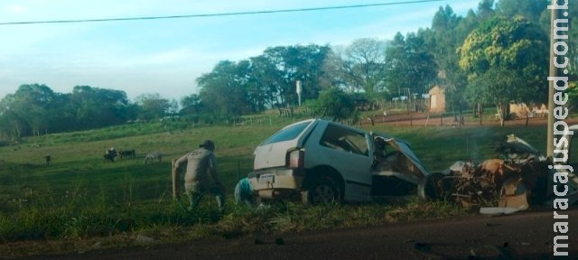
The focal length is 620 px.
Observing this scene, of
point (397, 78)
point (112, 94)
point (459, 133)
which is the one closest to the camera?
point (459, 133)

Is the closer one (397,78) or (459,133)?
(459,133)

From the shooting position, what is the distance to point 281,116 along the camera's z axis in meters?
31.2

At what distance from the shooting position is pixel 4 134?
32.2 metres

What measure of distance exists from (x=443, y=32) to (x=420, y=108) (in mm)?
14979

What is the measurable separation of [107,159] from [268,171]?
1820 cm

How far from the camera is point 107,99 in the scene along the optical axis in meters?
38.7

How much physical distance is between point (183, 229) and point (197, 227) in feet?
0.68

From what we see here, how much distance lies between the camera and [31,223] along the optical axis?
28.7 feet

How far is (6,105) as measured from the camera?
31.5 m

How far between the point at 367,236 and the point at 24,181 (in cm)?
1539

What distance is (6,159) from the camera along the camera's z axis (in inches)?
1067

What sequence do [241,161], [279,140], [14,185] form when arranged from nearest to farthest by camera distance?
[279,140], [14,185], [241,161]

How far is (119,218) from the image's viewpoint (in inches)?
353

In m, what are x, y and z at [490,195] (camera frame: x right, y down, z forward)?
(3.08, 1.00, 9.41)

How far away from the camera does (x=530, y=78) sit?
28375 millimetres

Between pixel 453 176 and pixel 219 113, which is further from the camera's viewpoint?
pixel 219 113

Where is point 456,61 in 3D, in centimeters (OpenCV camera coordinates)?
(996, -405, 3669)

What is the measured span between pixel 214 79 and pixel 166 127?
13.5 ft

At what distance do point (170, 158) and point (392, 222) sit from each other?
1773 cm

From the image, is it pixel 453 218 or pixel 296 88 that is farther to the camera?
pixel 296 88

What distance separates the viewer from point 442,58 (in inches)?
1475

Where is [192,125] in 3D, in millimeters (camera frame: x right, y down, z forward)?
(-5745, -243, 36875)
